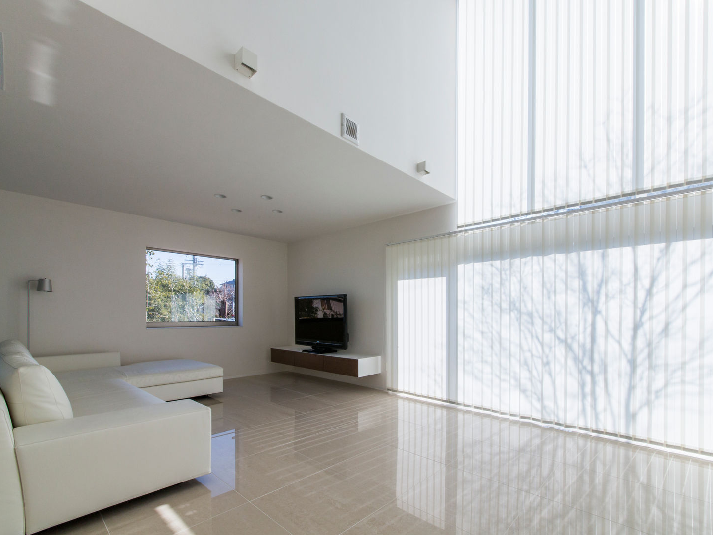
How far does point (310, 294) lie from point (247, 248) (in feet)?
4.57

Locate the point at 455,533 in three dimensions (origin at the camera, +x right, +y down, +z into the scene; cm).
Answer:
(54, 143, 201)

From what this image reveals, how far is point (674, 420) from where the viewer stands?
3.06m

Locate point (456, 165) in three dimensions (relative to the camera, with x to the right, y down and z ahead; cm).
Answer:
(124, -126, 462)

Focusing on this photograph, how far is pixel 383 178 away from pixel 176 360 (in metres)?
3.93

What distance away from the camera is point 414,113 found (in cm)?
394

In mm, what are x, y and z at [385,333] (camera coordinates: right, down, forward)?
(432, 961, 5461)

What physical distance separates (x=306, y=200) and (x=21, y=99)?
8.84 feet

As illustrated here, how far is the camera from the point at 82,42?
6.48 feet

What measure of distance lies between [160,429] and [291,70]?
2584mm

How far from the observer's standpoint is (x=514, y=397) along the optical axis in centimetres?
398

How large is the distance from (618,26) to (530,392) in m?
3.57

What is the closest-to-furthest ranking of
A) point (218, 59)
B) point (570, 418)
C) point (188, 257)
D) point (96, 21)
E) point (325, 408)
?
point (96, 21) → point (218, 59) → point (570, 418) → point (325, 408) → point (188, 257)

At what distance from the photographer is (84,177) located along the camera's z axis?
156 inches

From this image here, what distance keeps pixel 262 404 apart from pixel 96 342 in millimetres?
2392

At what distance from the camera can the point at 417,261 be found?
509 centimetres

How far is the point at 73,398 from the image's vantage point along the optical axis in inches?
124

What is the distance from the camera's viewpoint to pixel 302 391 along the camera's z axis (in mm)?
5474

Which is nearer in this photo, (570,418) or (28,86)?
(28,86)

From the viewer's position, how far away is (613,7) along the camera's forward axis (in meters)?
3.40

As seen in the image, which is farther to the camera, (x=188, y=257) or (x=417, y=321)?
(x=188, y=257)

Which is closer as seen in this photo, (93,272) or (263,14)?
(263,14)

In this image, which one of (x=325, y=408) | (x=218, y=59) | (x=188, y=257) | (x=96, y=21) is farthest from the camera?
(x=188, y=257)
